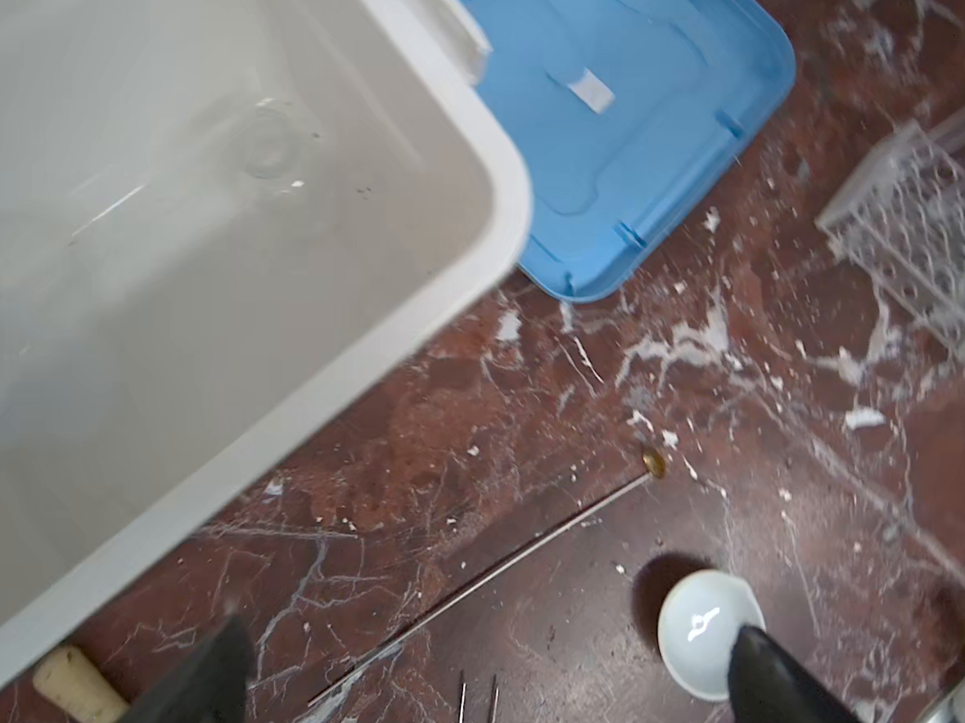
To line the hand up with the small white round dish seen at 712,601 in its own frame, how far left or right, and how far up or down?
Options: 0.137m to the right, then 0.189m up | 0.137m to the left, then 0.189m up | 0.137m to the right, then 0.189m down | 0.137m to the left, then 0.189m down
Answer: 0.137m to the right, then 0.189m down
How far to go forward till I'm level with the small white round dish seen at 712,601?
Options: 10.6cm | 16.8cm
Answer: 16.8cm
